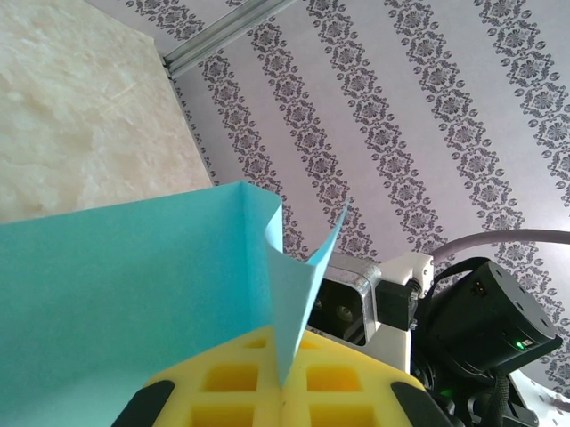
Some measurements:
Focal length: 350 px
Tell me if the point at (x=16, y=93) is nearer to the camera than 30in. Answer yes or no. yes
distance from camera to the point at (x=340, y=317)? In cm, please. 16.9
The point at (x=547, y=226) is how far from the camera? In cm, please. 61.7
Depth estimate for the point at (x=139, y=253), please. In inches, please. 5.6
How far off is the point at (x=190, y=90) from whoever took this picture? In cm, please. 80.5
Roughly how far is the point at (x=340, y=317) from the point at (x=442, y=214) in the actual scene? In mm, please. 579
